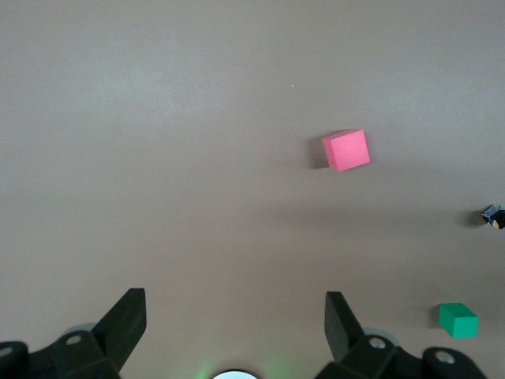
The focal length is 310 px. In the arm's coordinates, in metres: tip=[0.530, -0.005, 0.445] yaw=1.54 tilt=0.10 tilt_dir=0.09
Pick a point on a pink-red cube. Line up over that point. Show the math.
Pink-red cube: pixel (346, 148)
Spot straight below the gripper: (247, 183)
Gap right in the image ≈ 0.176 m
Gap up in the image ≈ 0.068 m
Image right, in the arm's axes = (cos(yaw), sin(yaw)) = (cos(1.54), sin(1.54)) = (0.031, 1.000)
Image up, in the arm's axes = (-sin(yaw), cos(yaw)) = (-1.000, 0.031)
Move = gap right * image right + gap up * image up = 0.176 * (0.031, 1.000) + 0.068 * (-1.000, 0.031) = (-0.063, 0.178) m
Goal = tip + move = (0.530, -0.005) + (-0.063, 0.178) = (0.467, 0.173) m
Distance to move = sqrt((-0.063)^2 + 0.178^2) = 0.189 m
Lined up to begin with (within 0.02 m)? 0.189 >= 0.02, so no
